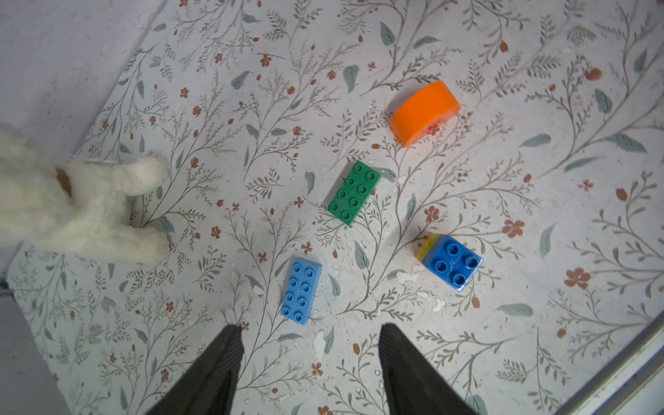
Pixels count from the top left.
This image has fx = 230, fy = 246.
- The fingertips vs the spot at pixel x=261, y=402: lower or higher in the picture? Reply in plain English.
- The fingertips are higher in the picture.
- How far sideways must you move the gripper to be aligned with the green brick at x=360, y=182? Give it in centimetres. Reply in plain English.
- 4.9 cm to the right to line up with the green brick at x=360, y=182.
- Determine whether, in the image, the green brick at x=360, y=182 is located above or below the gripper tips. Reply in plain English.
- The green brick at x=360, y=182 appears above the gripper tips in the image.
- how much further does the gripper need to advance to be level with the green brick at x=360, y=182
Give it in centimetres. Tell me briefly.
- 17.6 cm from the fingertips.
